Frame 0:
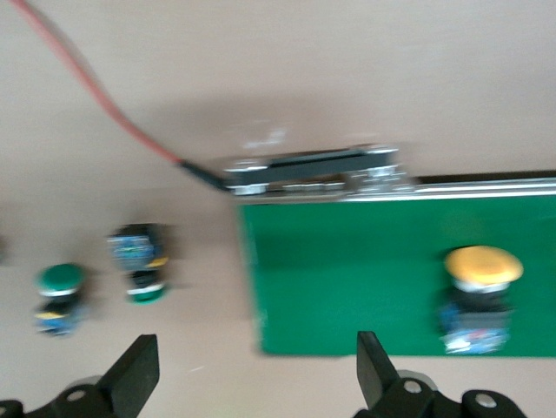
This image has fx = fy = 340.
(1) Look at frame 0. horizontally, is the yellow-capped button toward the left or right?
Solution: right
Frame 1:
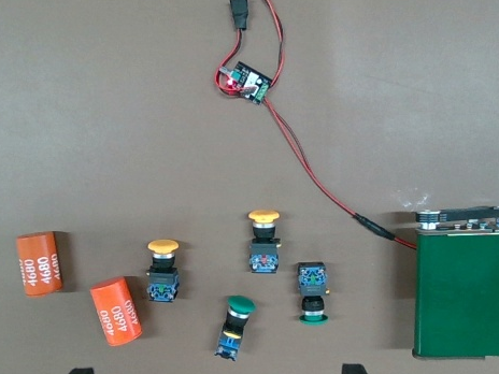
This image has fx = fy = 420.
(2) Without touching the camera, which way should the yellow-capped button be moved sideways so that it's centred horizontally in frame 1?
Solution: right
